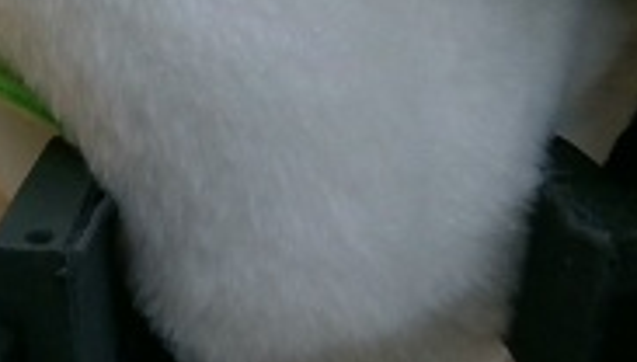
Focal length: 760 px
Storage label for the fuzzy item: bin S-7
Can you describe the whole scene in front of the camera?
A fuzzy, whitish object fills most of the view, with dark gripper fingers on its left and right. A bit of something green shows at the left edge, and there are tan areas in the background. The picture is rather blurry.

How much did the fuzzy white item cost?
The photo can't show its price.

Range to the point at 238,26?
Roughly 0.086 m from the viewpoint.

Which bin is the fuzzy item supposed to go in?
It should go in bin S-7.

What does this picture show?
It shows a blurry close-up of a soft, furry white object between two dark gripper fingers.

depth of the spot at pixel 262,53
Maybe 0.087 m.

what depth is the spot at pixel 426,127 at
It's about 0.094 m away.

